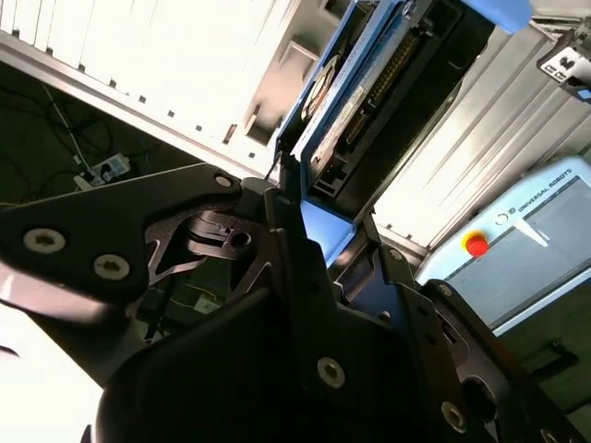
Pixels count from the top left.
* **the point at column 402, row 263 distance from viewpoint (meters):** 0.123
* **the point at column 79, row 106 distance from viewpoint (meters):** 1.282
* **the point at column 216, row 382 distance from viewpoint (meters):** 0.061
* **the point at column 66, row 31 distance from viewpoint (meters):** 0.431
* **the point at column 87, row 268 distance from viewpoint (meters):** 0.065
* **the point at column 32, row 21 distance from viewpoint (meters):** 0.426
